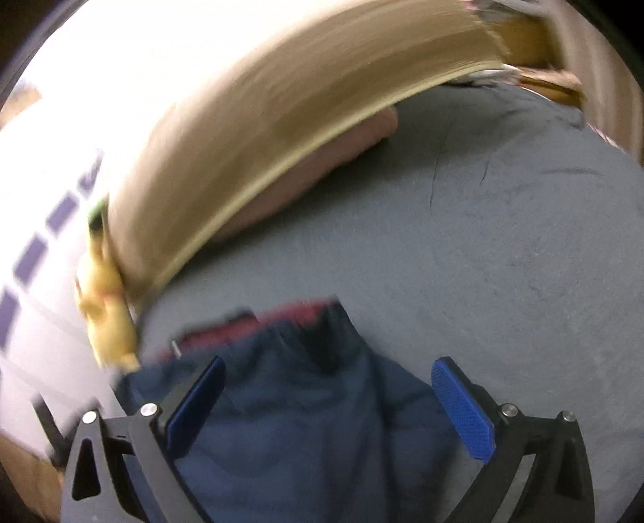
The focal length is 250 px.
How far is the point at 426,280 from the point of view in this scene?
0.251m

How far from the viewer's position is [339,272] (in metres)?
0.329

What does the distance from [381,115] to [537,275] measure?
361mm

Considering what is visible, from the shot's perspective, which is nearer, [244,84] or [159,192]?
[244,84]

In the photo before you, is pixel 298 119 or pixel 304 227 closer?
pixel 298 119

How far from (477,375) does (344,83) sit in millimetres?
376

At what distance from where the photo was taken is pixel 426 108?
0.443 metres

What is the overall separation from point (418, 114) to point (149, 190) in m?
0.606

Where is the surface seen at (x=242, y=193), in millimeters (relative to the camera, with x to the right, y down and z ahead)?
(-146, -158, 386)

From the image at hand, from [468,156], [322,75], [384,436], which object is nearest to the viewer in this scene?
[384,436]

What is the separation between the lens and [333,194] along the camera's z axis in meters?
0.432

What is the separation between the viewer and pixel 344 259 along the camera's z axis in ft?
1.102

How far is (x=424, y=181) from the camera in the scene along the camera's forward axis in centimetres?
33.3

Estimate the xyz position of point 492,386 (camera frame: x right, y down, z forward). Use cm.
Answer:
(13.9, 8.5, 16.0)

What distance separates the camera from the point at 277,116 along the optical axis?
0.286 metres

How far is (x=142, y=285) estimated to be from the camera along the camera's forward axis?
0.554 m

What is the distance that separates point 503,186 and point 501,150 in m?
0.102
